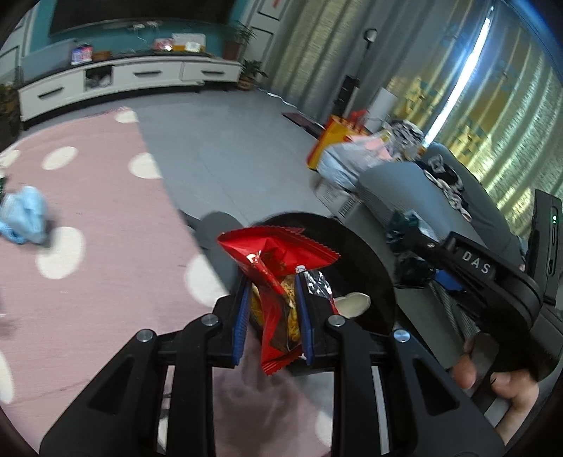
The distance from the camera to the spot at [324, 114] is 196.8 cm.
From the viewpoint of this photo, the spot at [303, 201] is 106.1 cm away.
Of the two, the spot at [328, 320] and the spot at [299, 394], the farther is the spot at [299, 394].
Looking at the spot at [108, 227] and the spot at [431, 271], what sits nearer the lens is the spot at [431, 271].
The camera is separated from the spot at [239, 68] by 171.3 cm.
